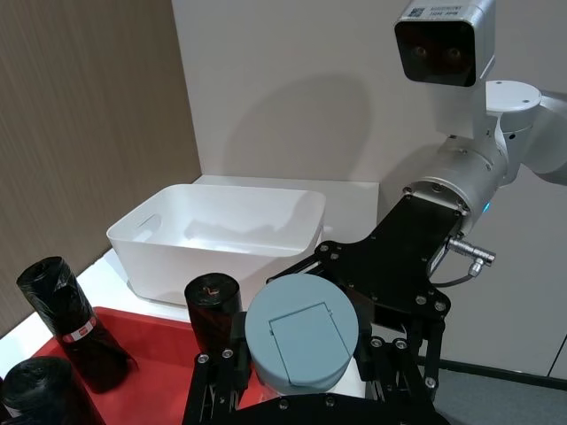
white box pixel:
176,253
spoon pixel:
spoon not visible
